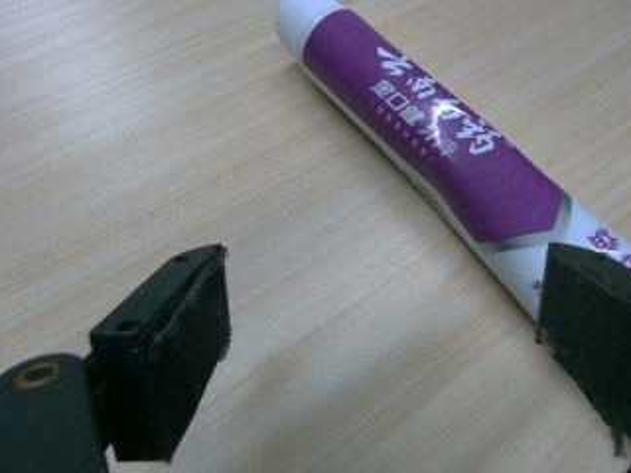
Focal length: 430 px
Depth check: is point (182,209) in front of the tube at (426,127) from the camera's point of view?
no

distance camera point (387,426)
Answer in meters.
approximately 0.117 meters

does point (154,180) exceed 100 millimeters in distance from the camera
yes

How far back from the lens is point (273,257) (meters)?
approximately 0.145 meters

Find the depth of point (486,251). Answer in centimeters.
approximately 13.1 centimeters

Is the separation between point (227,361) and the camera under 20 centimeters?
yes

